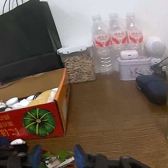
Question: Can you tell how far the spot at pixel column 87, row 136 is from the camera?
Answer: 9.0 in

Question: How far into the scene is the spot at pixel column 108, row 76, counting from the camera?
Answer: 19.5 in

Question: From this vantage point, how far off is the spot at pixel column 55, row 111?
Answer: 8.5 in

Question: what depth is the spot at pixel column 80, row 67 at
Answer: 18.4 in

Question: Is the camera closer to the spot at pixel column 102, row 129 than to the spot at pixel column 59, row 64? Yes or no?
Answer: yes

Question: How far is the spot at pixel column 34, row 2 from where the picture was taken?
Answer: 15.3 in

Question: Find the real distance, not the image one, between the spot at pixel column 108, row 76 and the spot at pixel column 59, row 64.
Answer: 6.7 in

